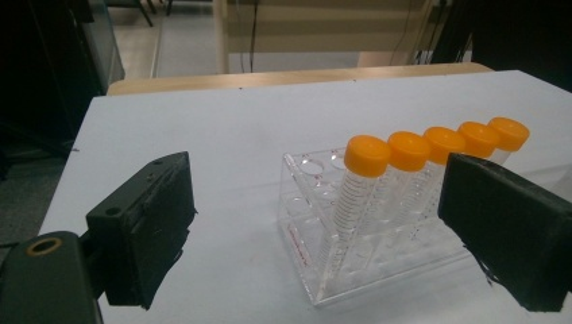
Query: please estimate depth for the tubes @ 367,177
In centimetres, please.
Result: 13.8cm
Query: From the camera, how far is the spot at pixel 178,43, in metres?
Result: 2.704m
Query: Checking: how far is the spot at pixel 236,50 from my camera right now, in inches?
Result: 62.1in
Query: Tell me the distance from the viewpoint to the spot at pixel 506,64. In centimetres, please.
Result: 126.5cm
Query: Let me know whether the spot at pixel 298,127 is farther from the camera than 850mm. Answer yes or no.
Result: no
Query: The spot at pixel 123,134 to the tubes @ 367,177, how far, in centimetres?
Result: 30.2cm
